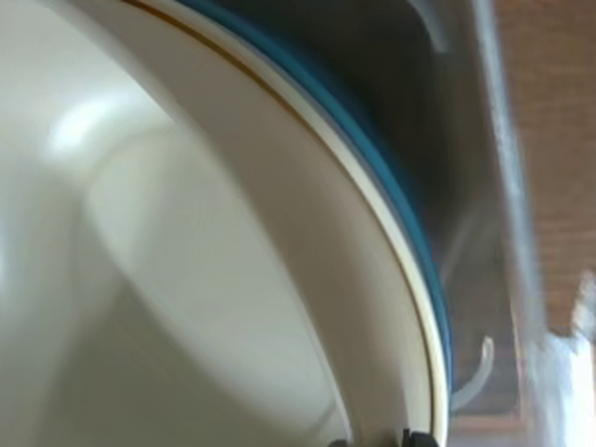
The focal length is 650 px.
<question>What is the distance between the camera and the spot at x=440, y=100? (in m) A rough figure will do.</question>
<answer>0.18</answer>
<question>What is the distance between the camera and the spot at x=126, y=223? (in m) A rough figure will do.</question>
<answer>0.20</answer>
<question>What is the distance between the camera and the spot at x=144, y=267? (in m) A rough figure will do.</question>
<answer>0.21</answer>
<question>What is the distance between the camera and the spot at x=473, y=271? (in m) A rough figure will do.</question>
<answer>0.20</answer>
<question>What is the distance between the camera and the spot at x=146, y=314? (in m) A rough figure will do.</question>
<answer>0.21</answer>
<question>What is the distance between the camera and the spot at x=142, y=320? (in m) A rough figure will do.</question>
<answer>0.21</answer>
